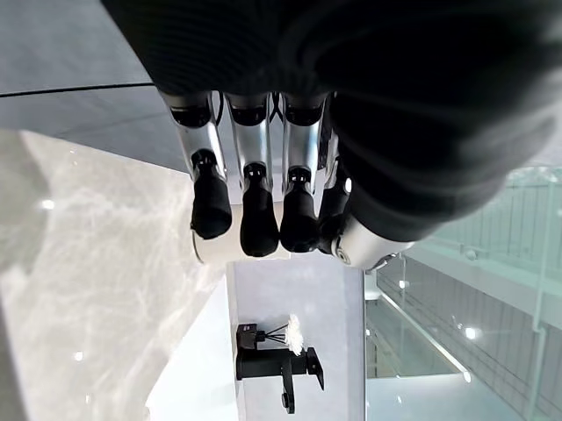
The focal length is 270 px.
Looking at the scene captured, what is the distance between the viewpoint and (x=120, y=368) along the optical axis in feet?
0.622

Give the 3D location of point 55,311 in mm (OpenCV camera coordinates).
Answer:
(-110, 41, 133)

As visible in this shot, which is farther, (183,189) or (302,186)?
(183,189)

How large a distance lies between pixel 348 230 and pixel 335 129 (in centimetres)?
4.8

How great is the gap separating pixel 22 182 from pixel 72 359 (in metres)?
0.091

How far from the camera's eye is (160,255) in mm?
260

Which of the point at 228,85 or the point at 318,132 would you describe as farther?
the point at 318,132

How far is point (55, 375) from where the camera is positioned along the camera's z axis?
0.432 ft

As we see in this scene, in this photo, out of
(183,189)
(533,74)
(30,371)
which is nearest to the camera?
(533,74)

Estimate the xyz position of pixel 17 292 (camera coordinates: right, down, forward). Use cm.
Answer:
(-11.1, 2.7, 11.3)

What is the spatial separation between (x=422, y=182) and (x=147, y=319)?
9.53 inches

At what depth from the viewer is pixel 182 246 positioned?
319mm

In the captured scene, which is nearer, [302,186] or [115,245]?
[302,186]

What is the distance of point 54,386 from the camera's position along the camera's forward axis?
131 millimetres

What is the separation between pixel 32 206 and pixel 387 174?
14.7 cm

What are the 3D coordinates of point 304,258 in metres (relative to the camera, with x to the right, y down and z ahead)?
(0.046, 0.080, 0.692)

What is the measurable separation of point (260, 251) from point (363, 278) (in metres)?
0.635

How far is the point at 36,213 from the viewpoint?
0.123 meters

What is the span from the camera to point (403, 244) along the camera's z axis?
0.297 feet

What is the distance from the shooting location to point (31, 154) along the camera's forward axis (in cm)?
12.2

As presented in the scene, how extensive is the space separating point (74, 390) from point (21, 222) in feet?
0.301

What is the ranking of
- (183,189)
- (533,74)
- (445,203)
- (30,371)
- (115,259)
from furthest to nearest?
(183,189)
(115,259)
(30,371)
(445,203)
(533,74)

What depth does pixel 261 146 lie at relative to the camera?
136 millimetres
